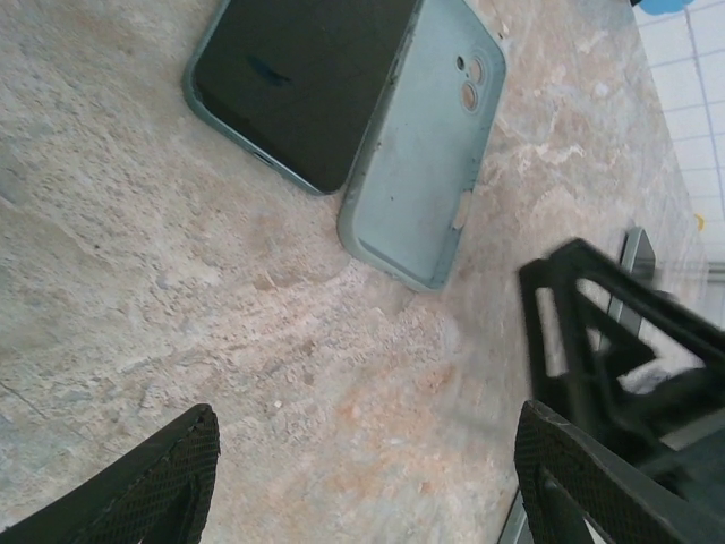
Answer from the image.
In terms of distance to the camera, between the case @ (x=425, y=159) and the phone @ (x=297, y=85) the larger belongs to the case.
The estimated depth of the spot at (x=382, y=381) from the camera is 21.6 cm.
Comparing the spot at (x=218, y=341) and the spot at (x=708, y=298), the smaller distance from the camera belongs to the spot at (x=218, y=341).
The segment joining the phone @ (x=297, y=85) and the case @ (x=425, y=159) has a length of 8.6 cm.
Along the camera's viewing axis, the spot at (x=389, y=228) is 21.2 cm out.
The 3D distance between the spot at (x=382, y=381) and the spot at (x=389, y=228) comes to 7.4 cm.
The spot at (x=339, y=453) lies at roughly 19.9 cm from the camera.
